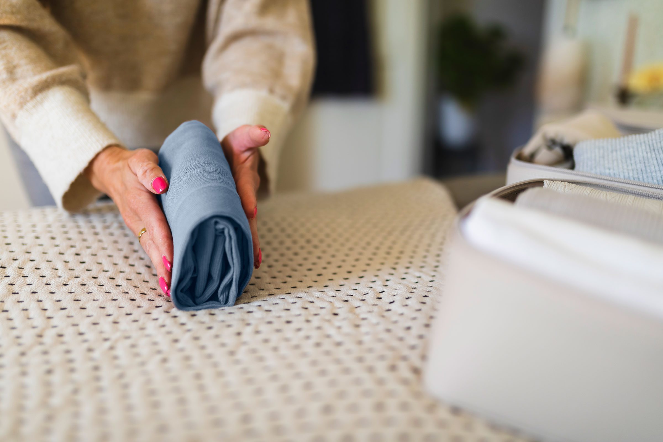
Tell me if the blurred green plant at pixel (475, 59) would slide into a 0.7 m opening without touching the sides.
(a) Yes
(b) No
(a)
How far is the blurred green plant at pixel (475, 59) from where the picture was taken?
(a) 0.25 m
(b) 1.09 m
(c) 2.25 m
(d) 0.53 m
(c)
From the camera, how far is the rolled fabric roll at pixel (204, 221)?
(a) 0.86 m
(b) 0.53 m
(b)
